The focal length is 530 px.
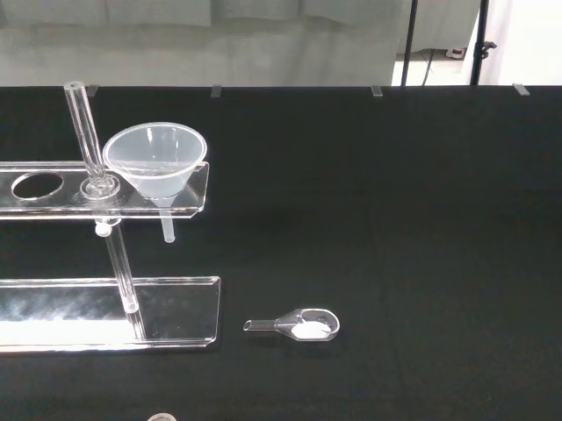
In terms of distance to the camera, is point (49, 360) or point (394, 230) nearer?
point (49, 360)

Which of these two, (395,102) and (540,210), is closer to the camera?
(540,210)

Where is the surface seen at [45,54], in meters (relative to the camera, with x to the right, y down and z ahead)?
(-0.589, -0.389, 1.340)

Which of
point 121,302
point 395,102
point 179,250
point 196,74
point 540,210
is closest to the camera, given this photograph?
point 121,302

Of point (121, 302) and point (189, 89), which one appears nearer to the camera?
point (121, 302)

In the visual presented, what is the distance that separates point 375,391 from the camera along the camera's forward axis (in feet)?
1.800

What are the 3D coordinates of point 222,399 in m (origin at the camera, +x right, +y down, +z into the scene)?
(-0.061, 0.188, 0.539)

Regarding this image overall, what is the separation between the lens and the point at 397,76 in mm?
1587

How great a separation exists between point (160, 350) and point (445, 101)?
705 mm

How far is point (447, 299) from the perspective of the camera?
25.31 inches

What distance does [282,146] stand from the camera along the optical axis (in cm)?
88.6

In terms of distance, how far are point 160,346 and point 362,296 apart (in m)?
0.240

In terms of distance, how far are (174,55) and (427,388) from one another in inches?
42.57

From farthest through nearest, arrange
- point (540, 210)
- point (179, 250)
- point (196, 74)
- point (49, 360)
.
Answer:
point (196, 74) → point (540, 210) → point (179, 250) → point (49, 360)

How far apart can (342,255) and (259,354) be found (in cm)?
18.3

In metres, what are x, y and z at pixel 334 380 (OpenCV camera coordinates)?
(0.052, 0.175, 0.557)

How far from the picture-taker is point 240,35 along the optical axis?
4.399 feet

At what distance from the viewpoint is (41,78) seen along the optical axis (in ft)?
4.531

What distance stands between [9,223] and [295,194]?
15.52 inches

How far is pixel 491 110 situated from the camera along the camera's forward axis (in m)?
0.981

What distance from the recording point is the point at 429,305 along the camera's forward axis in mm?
634

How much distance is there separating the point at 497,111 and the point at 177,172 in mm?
707

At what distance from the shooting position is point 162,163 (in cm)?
50.7
